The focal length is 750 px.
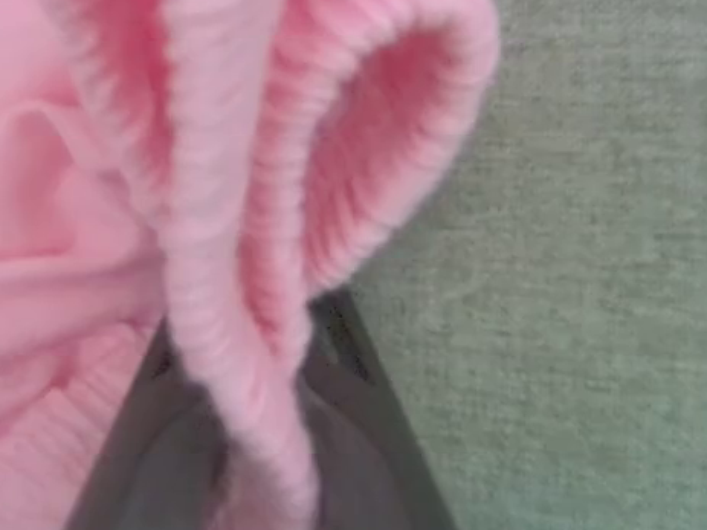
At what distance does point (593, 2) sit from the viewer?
97 mm

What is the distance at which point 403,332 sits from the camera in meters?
0.10

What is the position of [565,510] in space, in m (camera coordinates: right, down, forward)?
(0.025, 0.029, 0.098)

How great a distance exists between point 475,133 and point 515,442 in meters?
0.04

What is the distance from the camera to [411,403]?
0.10 metres

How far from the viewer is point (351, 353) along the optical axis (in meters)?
0.09

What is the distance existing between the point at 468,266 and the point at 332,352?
0.078ft

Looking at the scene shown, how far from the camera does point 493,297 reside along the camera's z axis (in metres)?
0.10

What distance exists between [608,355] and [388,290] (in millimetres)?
27

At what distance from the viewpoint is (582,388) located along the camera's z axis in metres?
0.10

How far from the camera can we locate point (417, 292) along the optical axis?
9.9 centimetres

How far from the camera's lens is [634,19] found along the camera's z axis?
0.10 meters

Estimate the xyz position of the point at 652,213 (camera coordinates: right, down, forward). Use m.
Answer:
(0.035, -0.006, 0.096)

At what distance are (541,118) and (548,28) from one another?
0.01m

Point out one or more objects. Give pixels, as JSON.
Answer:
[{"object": "ribbed waistband", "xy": [232, 28]}]
